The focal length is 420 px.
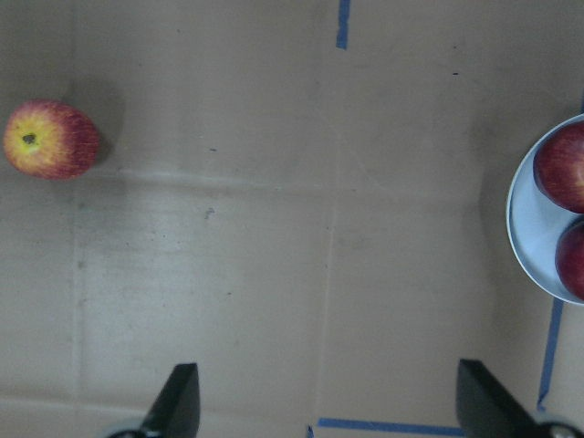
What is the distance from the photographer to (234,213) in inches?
16.09

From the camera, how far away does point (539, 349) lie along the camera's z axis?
0.424 m

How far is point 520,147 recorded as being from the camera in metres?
0.401

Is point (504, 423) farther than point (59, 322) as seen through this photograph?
No

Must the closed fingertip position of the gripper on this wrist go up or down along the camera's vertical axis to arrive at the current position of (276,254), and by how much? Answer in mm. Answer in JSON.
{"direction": "up", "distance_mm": 23}

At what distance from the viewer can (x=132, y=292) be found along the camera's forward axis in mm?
417

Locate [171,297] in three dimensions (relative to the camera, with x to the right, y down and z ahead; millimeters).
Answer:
(-121, 78, 418)

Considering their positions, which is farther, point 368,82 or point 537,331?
point 537,331

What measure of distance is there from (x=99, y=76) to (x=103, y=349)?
0.266 meters

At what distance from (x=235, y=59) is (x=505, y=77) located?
0.251 meters

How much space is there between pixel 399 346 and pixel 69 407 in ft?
1.115

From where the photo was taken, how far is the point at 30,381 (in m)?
0.428

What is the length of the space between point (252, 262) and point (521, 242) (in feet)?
0.851

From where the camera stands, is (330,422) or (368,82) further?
(330,422)

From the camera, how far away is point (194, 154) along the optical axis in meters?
0.403

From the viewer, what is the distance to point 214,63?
0.393 metres

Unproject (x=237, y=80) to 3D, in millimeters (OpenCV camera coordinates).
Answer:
(-52, -129, 395)

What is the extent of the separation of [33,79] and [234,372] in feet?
1.119

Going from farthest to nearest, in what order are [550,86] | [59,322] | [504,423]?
[59,322] → [550,86] → [504,423]

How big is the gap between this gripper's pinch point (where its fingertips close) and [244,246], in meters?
0.261

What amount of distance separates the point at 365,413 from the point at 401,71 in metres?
0.338

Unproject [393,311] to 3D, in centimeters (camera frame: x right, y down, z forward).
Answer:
(9.9, 9.2, 42.0)

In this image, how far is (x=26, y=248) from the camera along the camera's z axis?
0.412 meters

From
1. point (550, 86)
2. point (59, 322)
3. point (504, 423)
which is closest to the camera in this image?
point (504, 423)

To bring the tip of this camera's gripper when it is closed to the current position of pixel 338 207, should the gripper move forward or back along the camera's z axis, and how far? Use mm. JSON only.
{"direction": "forward", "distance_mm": 248}

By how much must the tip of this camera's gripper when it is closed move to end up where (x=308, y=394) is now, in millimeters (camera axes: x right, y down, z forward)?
(3, 120, 269)

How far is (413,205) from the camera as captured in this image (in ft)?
1.337
